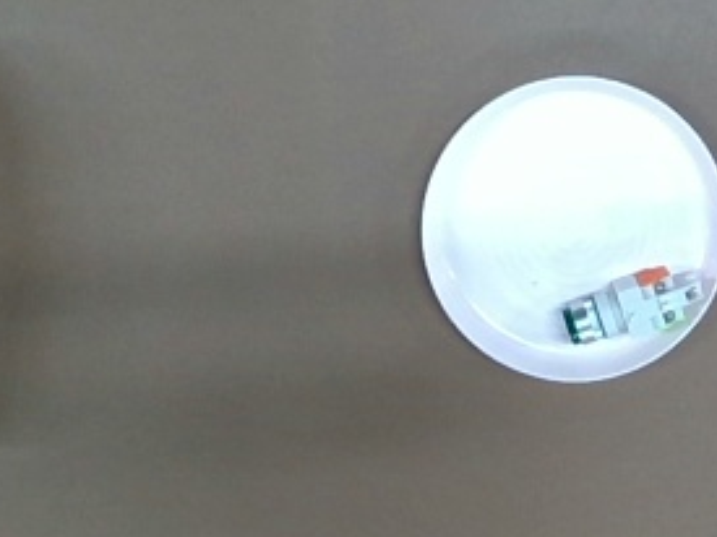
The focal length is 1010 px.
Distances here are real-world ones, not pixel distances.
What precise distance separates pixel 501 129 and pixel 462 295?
10.5cm

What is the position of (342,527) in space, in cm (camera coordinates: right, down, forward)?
(-0.7, 16.6, 66.8)

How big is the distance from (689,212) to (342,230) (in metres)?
0.213

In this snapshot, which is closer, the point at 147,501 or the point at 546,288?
the point at 546,288

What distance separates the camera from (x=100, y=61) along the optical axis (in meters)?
0.643

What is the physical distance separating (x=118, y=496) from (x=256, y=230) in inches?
7.76

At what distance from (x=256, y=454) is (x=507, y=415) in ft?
0.530

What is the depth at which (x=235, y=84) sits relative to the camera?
0.631 meters

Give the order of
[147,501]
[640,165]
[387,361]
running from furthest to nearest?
[147,501], [387,361], [640,165]

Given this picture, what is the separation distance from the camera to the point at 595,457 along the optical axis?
0.632 metres

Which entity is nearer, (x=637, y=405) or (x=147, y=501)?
(x=637, y=405)

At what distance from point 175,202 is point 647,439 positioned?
0.330 metres

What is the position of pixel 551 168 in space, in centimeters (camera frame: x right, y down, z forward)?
(11.7, -6.1, 60.0)

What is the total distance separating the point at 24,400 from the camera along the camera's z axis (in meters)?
0.689

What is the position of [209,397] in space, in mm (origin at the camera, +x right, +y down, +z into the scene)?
(-91, 81, 668)

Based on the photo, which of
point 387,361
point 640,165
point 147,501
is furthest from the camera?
point 147,501

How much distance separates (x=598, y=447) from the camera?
2.068ft

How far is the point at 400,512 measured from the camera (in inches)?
25.97

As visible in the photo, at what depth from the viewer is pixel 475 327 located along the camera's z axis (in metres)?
0.619

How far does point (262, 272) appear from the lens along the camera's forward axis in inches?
25.52

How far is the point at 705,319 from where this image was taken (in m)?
0.605

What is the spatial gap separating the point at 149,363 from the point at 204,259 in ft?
0.251

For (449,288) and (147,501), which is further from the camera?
(147,501)
